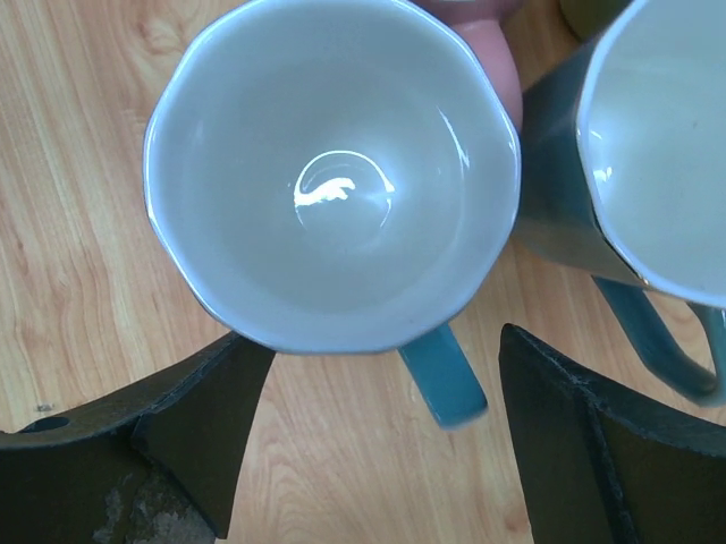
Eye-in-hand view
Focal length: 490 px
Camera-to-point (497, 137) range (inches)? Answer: 4.3
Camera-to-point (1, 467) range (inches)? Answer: 1.9
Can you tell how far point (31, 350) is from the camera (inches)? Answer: 8.7
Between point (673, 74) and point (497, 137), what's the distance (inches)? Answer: 3.1
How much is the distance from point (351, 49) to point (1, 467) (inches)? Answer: 4.2
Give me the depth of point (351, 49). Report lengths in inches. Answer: 4.7
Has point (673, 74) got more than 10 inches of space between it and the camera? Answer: no
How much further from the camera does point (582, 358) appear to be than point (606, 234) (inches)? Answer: 4.6
